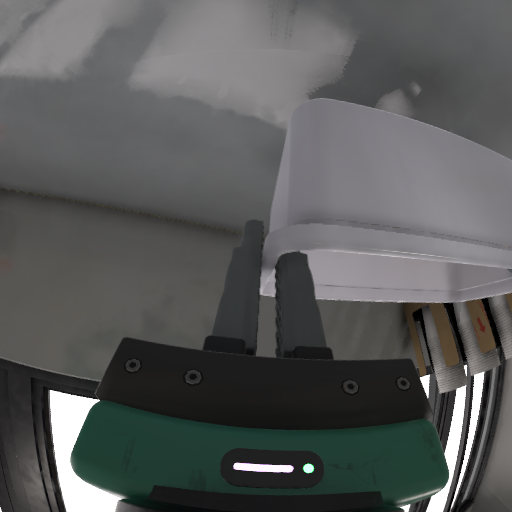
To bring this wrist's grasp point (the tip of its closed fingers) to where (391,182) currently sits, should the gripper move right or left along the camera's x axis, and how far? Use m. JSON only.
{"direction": "right", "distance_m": 0.052}

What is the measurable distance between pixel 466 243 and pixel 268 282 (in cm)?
18.5

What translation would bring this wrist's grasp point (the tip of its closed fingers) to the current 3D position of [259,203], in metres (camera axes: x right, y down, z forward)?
(-0.003, -0.065, 0.227)

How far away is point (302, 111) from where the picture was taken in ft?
0.388

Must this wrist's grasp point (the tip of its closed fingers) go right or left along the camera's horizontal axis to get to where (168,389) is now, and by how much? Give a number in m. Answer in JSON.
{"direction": "left", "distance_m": 0.028}

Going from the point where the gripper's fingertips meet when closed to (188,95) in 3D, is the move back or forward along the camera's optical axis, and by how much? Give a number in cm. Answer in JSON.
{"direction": "forward", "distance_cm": 2.4}

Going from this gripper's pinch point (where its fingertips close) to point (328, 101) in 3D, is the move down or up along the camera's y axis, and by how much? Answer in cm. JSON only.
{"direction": "up", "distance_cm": 6.4}

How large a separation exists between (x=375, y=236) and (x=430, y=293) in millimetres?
241

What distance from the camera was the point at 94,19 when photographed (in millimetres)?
105

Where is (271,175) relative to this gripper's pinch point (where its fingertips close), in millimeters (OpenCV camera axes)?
(11, -85, 148)

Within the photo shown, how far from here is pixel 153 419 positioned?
44 mm

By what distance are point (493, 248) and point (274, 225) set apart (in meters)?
0.141

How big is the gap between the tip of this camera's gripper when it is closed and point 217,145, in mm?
149

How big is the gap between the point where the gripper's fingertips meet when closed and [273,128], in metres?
0.125

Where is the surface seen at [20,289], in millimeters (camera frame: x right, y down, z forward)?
(-417, 59, 333)

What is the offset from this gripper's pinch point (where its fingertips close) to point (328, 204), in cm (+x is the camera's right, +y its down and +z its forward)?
(2.0, -0.6, -6.7)

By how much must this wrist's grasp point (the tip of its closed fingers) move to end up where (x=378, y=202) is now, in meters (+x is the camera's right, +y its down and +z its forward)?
(0.043, -0.008, -0.066)

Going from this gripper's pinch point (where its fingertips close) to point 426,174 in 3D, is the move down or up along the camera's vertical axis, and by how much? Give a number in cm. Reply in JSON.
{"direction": "up", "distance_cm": 2.5}

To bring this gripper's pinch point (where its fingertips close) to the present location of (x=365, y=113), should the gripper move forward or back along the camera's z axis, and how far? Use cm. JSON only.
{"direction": "back", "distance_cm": 5.4}

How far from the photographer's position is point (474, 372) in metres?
0.444
